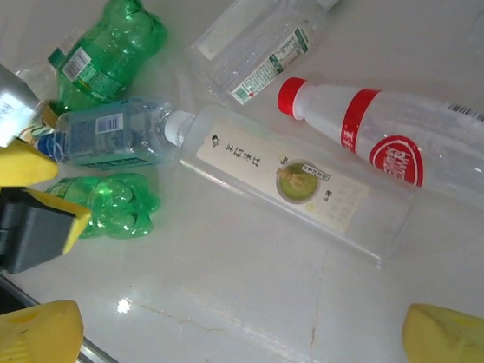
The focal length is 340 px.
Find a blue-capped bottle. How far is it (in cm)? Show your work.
Pixel: (121, 134)
Edges: (102, 106), (110, 169)
Apparent size = sqrt((110 - 102)^2 + (169 - 106)^2) = 64 px
Physical size: about 6.0 cm
Distance from the camera = focal length * physical size / apparent size = 340 * 6.0 / 64 = 31.9 cm
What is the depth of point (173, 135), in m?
0.295
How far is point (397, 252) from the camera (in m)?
0.246
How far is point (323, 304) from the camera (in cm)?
26.4
